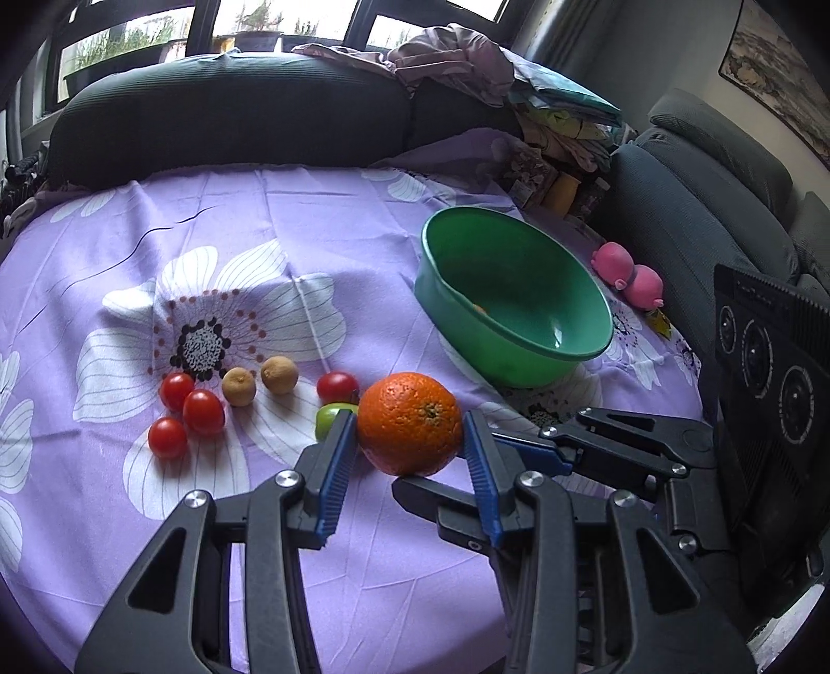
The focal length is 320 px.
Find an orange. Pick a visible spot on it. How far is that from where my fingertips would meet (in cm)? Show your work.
Where the fingertips would meet: at (415, 422), depth: about 13.1 cm
Orange: at (407, 415), depth: about 10.5 cm
Forward = object depth - fingertip depth = 10.5 - 13.1 = -2.6 cm
Right of the fingertips: about -0.3 cm
Down from the fingertips: about -0.9 cm
Total distance = sqrt(forward^2 + right^2 + down^2) = sqrt((-2.6)^2 + (-0.3)^2 + (-0.9)^2) = 2.8 cm
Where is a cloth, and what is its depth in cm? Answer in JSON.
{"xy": [301, 261], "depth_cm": 26.5}
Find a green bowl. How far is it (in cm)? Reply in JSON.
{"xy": [545, 321], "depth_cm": 34.7}
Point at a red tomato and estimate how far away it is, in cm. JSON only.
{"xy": [203, 412], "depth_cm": 16.0}
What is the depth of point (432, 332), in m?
0.247
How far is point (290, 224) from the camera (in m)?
0.334
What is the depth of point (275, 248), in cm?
27.2
